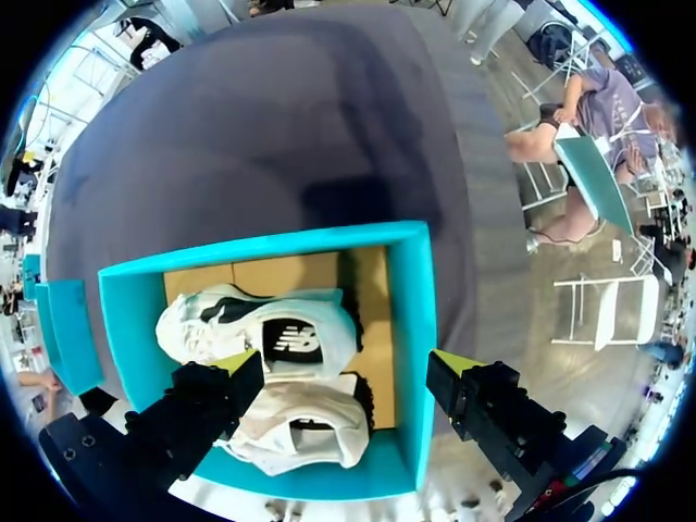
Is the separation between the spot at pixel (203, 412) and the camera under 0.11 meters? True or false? true
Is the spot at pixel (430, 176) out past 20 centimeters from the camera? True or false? true
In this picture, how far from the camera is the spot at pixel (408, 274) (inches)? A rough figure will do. 8 inches
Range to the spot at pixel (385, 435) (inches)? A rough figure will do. 11 inches
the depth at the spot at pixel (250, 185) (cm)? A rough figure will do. 29 centimeters
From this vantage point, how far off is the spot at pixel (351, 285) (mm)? 290 millimeters
